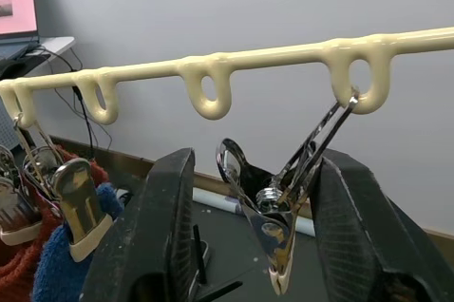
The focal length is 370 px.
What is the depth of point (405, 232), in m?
0.065
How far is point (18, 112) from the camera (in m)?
0.149
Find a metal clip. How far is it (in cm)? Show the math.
Location: (271, 199)
Opposite edges: (217, 154), (308, 189)
Size in the image = sqrt((308 - 217)**2 + (189 - 154)**2) = 97 px
Physical size ~ 2.7 cm
Distance = focal length * physical size / size in the image = 370 * 2.7 / 97 = 10.3 cm
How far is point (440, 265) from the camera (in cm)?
6.0
